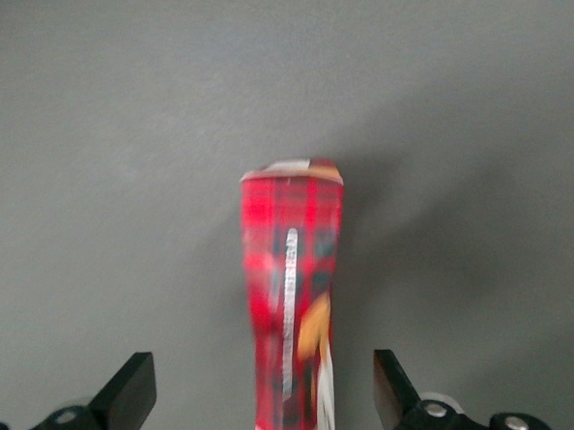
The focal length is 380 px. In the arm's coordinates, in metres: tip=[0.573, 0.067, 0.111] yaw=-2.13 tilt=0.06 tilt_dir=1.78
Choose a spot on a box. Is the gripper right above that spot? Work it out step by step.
Box: pixel (293, 326)
Where the gripper would land: (260, 353)
Gap right in the picture ≈ 0.014 m
Gap up in the picture ≈ 0.015 m
Picture right, in the arm's axes = (cos(yaw), sin(yaw)) = (cos(-2.13), sin(-2.13)) = (-0.531, -0.848)
Picture up, in the arm's axes = (-sin(yaw), cos(yaw)) = (0.848, -0.531)
Move = gap right × picture right + gap up × picture up = 0.014 × (-0.531, -0.848) + 0.015 × (0.848, -0.531) = (0.005, -0.020) m
New position = tip + move = (0.573, 0.067) + (0.005, -0.020) = (0.578, 0.047) m
Distance to move = √(0.005² + (-0.020)²) = 0.021 m
Lined up (within 0.02 m)? 0.021 ≥ 0.02, so no
